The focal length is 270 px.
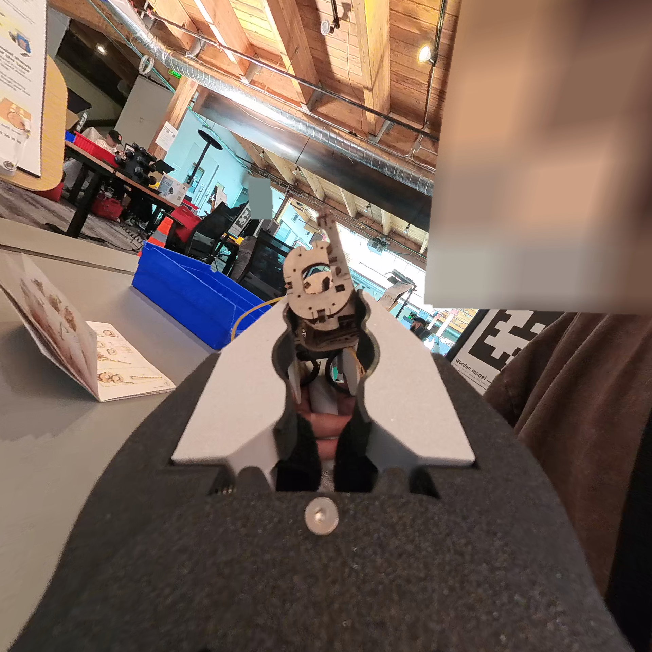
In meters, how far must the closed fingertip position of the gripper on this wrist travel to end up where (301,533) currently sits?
0.117

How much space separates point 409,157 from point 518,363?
440.4cm

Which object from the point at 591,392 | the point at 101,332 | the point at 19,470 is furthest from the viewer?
the point at 101,332

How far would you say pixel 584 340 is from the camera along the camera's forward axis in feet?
0.880

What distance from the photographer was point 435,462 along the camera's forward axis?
6.3 centimetres

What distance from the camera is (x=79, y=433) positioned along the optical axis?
239 millimetres

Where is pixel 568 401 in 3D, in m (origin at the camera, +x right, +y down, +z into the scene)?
(0.218, 0.068, 0.246)

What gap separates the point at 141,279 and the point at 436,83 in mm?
3928

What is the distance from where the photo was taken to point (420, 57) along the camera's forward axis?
267.8cm

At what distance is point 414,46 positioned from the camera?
9.279ft

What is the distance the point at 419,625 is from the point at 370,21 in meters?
3.797

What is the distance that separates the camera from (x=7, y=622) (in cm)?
13.4

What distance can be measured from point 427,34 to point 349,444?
391.3 cm

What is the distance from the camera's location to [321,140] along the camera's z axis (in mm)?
4048

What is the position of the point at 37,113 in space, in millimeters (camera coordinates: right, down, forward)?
(-467, -344, 444)

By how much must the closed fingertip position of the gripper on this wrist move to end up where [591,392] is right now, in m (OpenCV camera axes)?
(0.227, 0.071, 0.081)

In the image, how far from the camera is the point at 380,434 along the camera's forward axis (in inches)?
2.71

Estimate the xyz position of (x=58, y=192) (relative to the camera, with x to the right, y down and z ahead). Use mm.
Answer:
(-3281, -1637, 3361)

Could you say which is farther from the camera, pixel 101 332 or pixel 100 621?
pixel 101 332

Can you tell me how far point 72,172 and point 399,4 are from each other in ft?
14.401

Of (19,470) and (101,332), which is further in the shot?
(101,332)

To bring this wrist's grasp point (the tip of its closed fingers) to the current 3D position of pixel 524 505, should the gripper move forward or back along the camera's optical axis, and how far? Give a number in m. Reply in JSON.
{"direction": "back", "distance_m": 0.098}

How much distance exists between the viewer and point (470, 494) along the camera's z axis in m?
0.057

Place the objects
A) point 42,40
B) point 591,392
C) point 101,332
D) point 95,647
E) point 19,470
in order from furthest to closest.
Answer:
point 42,40 > point 101,332 > point 591,392 > point 19,470 > point 95,647

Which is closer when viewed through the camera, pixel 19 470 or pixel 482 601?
pixel 482 601

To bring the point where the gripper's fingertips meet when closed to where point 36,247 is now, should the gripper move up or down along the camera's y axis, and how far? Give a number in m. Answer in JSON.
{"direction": "up", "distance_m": 0.136}

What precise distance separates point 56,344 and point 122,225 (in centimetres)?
505.9
